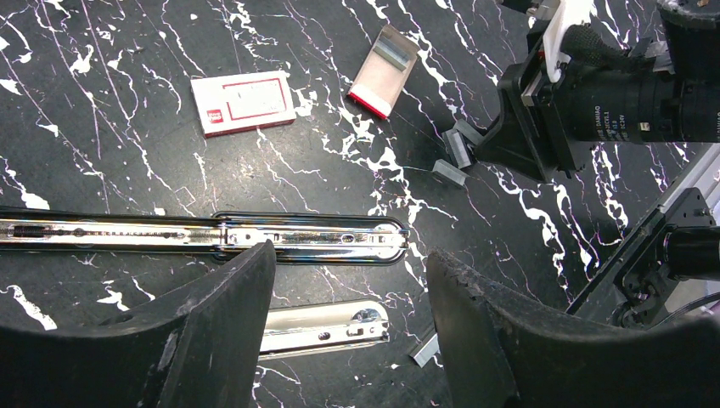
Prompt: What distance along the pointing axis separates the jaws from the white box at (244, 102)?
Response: about 14.8 cm

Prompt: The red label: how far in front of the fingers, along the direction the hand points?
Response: about 13.4 cm

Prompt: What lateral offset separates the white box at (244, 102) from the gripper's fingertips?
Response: left by 7.7 cm

